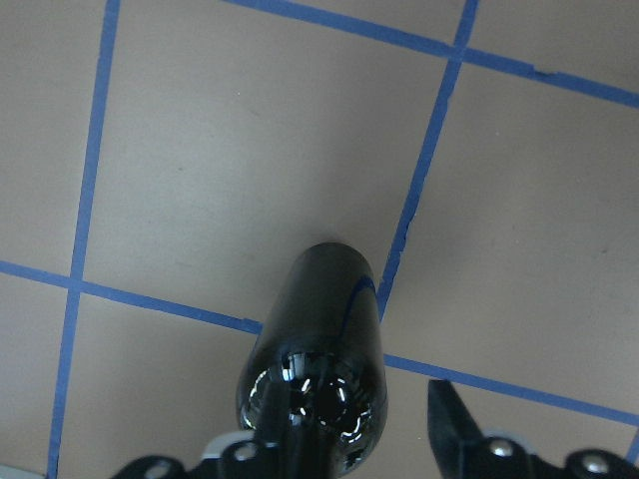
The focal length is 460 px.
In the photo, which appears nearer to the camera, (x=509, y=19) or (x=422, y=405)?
(x=509, y=19)

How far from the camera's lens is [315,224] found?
0.354m

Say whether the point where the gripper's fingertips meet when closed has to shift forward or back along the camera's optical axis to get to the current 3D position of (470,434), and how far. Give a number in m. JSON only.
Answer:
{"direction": "back", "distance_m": 0.040}

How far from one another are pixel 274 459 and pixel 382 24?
293 mm

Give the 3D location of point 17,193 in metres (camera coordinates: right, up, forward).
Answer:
(-0.238, 0.035, 0.357)

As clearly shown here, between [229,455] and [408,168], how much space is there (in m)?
0.268

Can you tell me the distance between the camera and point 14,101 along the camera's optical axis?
1.116 ft

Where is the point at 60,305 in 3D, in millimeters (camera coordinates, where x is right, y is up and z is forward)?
(-216, -55, 378)

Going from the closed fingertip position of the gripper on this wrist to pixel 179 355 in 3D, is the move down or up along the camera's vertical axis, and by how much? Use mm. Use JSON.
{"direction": "down", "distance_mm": 39}

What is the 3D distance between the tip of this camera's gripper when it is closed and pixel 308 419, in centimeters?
2.0

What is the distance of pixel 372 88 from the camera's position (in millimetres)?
329

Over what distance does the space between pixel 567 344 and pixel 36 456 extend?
1.545 feet

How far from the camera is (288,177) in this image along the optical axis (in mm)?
347

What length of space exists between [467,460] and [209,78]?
0.300m

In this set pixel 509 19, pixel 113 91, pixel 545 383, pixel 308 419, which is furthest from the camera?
pixel 545 383

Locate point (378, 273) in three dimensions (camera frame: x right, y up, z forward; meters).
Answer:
(0.043, -0.028, 0.362)

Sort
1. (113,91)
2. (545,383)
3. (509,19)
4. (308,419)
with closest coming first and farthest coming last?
(308,419), (509,19), (113,91), (545,383)

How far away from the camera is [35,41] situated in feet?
1.082

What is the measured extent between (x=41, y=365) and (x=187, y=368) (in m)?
0.126

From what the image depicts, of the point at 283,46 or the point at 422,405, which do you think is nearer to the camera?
the point at 283,46

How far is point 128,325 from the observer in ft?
1.247

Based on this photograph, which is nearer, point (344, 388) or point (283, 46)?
point (344, 388)

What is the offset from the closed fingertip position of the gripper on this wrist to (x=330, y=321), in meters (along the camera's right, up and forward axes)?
(-0.009, 0.022, 0.044)

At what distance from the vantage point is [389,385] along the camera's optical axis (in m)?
0.384

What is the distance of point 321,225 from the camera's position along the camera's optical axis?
1.163 feet

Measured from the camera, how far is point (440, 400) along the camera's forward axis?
0.141 m

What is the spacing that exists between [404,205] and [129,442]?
0.316 metres
